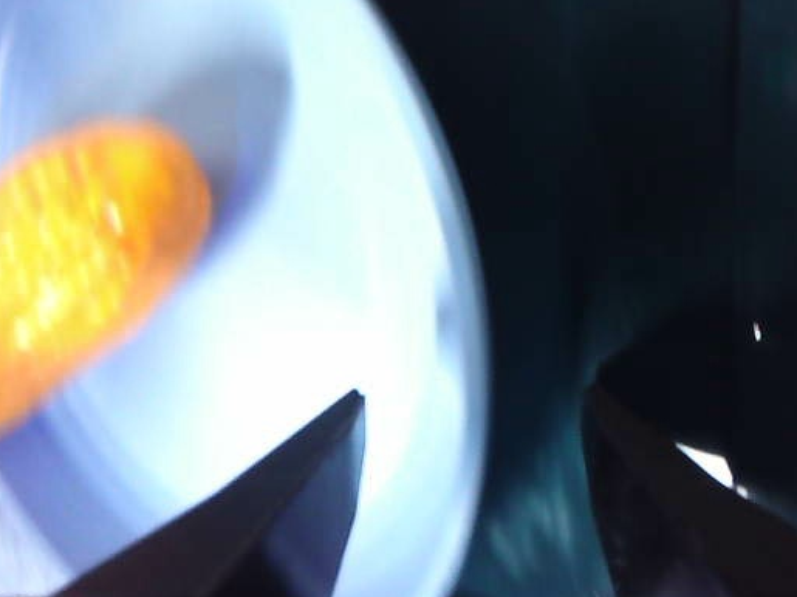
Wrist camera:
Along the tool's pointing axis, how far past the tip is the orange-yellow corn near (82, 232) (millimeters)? approx. 21 millimeters
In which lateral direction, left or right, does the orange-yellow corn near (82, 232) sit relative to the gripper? left
